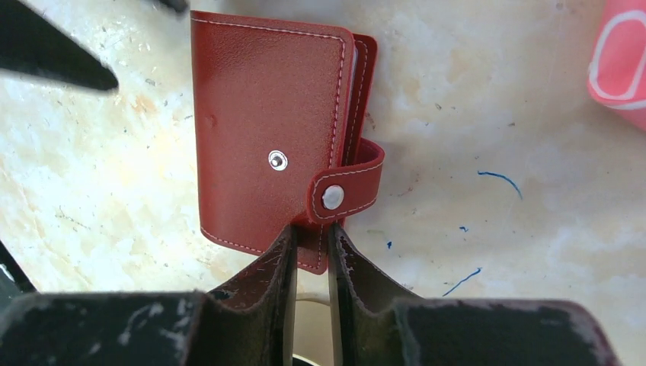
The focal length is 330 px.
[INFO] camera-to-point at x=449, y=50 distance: 12.7 cm
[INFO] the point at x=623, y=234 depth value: 13.2 cm
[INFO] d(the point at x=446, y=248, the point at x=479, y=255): 1.5 cm
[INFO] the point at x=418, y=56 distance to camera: 13.1 cm
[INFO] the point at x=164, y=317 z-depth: 3.2 cm
